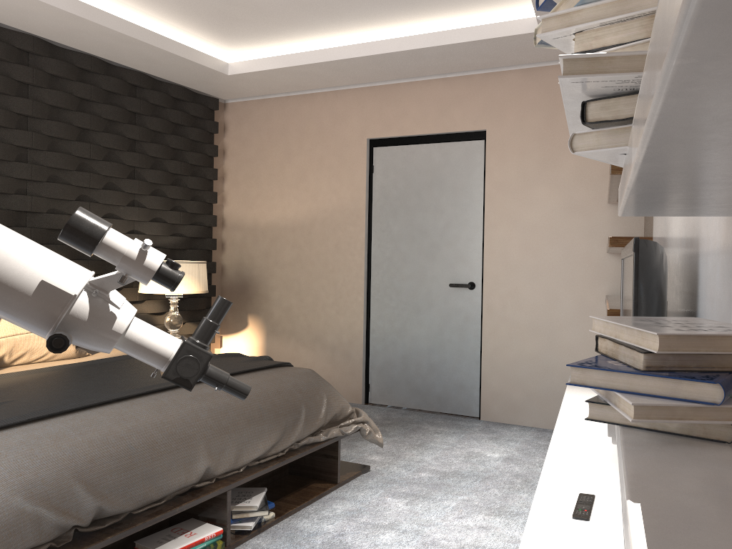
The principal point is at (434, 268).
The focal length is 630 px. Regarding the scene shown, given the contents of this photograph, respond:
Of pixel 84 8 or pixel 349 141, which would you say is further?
pixel 349 141

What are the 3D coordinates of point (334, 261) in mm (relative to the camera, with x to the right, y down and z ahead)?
(-808, -50, 5069)

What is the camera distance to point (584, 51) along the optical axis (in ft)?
2.33

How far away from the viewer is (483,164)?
15.0 ft

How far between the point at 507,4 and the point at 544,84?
2.39ft

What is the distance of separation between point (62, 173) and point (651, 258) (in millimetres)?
4084

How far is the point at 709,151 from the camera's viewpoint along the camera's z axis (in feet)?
1.50

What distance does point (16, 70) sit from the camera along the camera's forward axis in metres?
3.84

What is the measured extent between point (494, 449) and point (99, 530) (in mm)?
2331

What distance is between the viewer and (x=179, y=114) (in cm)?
500

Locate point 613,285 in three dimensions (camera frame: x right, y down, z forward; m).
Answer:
(1.18, 0.11, 4.14)

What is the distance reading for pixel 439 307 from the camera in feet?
15.5

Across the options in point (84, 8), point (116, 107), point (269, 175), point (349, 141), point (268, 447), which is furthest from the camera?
point (269, 175)

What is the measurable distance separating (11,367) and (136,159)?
222 cm

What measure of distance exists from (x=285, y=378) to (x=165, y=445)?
33.6 inches

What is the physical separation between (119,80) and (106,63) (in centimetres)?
13

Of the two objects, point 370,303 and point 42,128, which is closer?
point 42,128

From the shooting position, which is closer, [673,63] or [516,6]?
[673,63]

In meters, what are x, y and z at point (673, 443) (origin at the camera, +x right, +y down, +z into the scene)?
(0.26, 0.19, 0.69)

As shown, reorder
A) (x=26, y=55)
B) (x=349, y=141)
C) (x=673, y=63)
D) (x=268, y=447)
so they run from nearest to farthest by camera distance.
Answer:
1. (x=673, y=63)
2. (x=268, y=447)
3. (x=26, y=55)
4. (x=349, y=141)

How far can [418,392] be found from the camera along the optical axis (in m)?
4.81

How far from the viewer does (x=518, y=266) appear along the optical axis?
4.41m

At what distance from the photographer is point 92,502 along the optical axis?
191cm
